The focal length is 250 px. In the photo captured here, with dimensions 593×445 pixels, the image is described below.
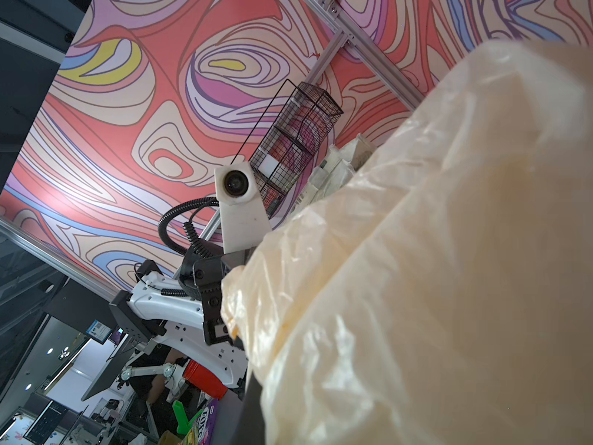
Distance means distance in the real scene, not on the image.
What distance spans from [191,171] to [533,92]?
0.78 metres

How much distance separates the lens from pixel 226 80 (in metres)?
0.69

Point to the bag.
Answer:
(431, 270)

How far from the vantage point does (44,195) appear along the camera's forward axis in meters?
0.68

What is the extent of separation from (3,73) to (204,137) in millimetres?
2882

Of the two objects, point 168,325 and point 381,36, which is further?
point 381,36

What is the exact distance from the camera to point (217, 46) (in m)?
0.67

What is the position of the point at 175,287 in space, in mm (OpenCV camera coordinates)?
(-189, 96, 371)

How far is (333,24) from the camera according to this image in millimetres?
688

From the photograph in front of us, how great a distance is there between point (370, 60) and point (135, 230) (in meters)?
0.85

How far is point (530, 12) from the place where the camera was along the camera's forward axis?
427mm

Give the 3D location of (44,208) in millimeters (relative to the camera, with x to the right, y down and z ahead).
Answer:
(-775, -40, 688)

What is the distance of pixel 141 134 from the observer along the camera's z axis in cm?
68.8

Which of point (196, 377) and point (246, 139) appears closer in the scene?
point (246, 139)

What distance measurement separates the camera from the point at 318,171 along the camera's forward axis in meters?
0.55

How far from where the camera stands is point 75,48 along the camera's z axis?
611mm

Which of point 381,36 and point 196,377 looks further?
point 196,377

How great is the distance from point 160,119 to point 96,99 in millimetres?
179
